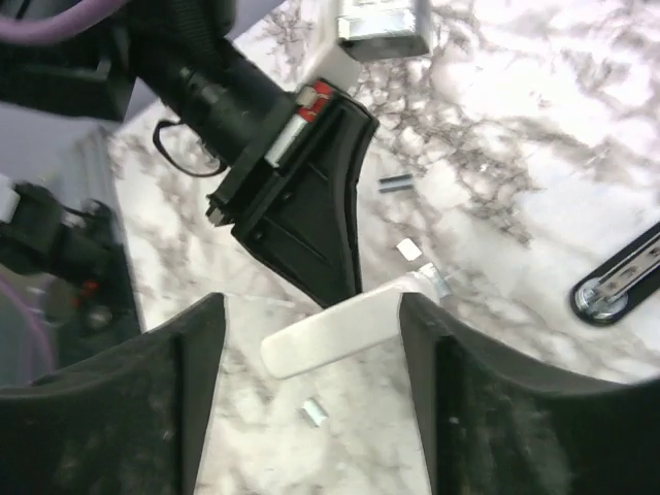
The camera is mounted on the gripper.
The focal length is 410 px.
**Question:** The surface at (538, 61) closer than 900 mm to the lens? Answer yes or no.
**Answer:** yes

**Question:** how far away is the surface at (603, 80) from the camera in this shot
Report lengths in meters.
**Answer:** Depth: 0.370 m.

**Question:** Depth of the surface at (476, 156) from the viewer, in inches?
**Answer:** Around 15.3 in.

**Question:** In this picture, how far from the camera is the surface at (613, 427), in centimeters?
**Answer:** About 4.5 cm from the camera.

